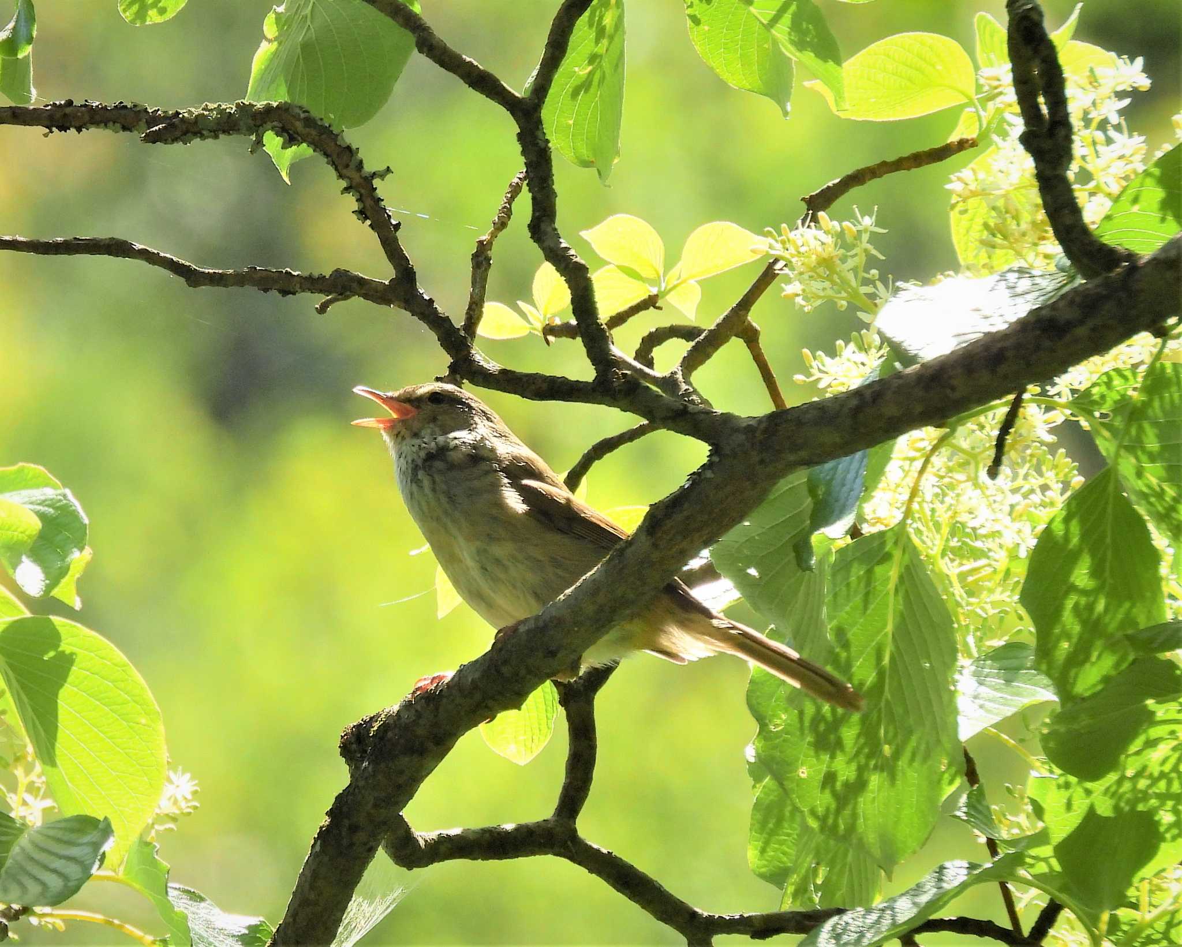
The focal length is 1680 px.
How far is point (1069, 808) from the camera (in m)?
0.34
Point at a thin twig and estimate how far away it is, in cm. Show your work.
Position in the image: (994, 850)
Edges: (964, 746), (1018, 935)
Apparent span = √((1018 − 964)² + (935 − 746)²) = 197 px
Actual span ≈ 4.7 cm
Distance from the camera = focal length × actual span / apparent span = 1680 × 4.7 / 197 = 40.1 cm
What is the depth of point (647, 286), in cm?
46.4
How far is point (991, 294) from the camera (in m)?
0.32
